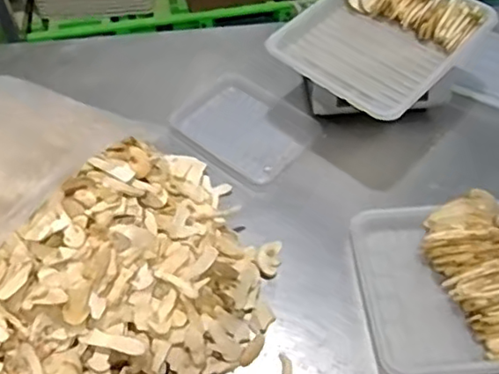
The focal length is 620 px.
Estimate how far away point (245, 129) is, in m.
0.861
